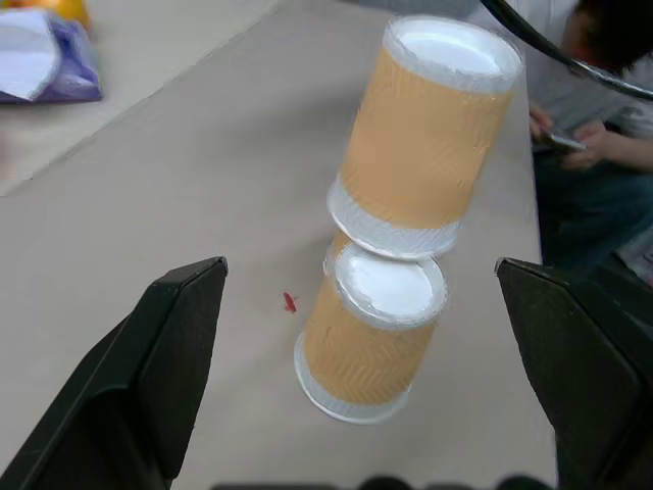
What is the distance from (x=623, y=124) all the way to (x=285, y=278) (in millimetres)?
1025

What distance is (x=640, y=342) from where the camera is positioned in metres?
0.063

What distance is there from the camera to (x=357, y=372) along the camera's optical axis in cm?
18.8

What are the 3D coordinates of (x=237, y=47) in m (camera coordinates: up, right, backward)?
(0.248, -0.109, -0.498)

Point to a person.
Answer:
(591, 93)

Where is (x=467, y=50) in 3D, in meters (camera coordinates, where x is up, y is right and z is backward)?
(0.078, 0.057, -0.157)

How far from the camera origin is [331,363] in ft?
0.633

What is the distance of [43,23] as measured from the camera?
32.0 cm

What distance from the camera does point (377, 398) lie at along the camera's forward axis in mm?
201

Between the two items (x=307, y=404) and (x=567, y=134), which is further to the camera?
(x=567, y=134)

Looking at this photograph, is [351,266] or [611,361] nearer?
[611,361]

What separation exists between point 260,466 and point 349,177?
0.467 ft

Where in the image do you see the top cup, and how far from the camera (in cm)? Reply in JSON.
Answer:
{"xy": [423, 133], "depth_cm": 14.8}

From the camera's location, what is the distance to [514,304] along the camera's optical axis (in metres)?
0.094

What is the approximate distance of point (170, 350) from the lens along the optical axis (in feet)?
0.225

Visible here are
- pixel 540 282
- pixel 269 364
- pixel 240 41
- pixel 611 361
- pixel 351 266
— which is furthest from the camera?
pixel 240 41

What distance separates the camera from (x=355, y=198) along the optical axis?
179 millimetres

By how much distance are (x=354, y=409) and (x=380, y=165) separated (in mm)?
126

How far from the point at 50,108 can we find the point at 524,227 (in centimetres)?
43.1
